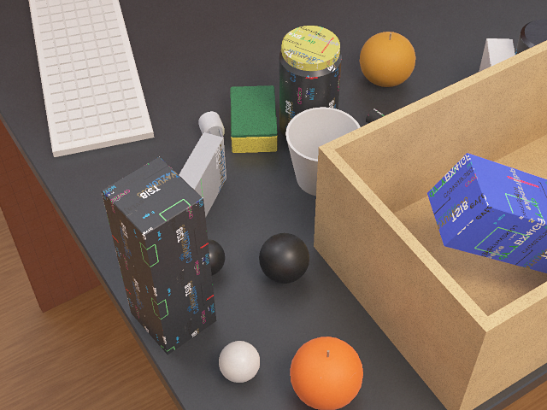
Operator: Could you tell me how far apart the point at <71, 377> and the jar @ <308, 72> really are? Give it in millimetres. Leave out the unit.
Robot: 1176
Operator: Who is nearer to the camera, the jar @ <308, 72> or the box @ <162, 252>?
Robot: box
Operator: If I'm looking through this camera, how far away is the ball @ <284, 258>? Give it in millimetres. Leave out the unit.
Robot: 948
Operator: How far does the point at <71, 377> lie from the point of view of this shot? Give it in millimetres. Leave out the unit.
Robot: 1945
